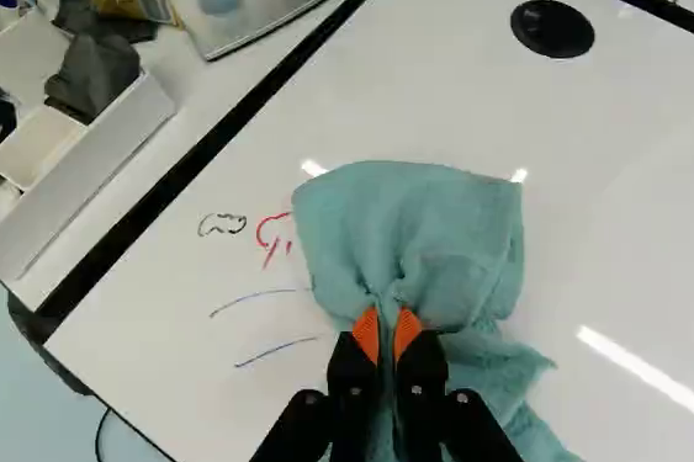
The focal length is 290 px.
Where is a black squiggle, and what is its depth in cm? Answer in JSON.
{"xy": [221, 223], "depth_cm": 23.5}
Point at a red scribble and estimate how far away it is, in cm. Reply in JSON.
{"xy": [271, 229], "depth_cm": 23.4}
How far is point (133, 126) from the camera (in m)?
0.298
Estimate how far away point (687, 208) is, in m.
0.243
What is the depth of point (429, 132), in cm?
26.5
